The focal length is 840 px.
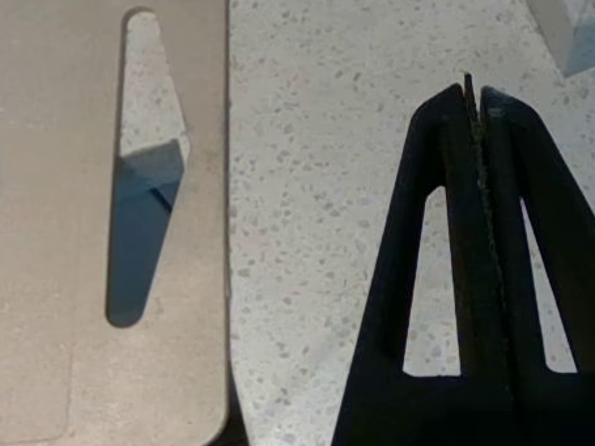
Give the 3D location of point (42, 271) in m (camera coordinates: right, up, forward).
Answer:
(-0.101, -0.018, 0.359)

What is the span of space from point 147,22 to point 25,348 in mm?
153

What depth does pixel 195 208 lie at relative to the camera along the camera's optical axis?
0.361 meters

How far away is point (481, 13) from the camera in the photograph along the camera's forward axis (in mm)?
376

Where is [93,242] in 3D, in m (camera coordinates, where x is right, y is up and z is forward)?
(-0.081, -0.007, 0.360)

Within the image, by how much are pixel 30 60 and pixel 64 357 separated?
13.6 centimetres

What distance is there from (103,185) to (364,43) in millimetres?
128

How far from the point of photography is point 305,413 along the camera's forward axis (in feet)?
1.074

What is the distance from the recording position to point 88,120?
0.380 metres

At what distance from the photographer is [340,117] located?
367 millimetres

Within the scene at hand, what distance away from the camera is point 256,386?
0.333 m

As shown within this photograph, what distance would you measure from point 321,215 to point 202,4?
4.72 inches

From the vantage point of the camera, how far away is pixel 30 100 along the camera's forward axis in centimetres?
38.6

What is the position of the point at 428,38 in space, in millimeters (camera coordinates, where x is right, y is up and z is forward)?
(60, 83, 375)

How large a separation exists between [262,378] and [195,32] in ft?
0.526

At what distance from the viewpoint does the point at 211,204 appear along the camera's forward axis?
360 mm

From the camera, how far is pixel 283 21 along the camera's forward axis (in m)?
0.388

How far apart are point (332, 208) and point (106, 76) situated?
0.120 meters
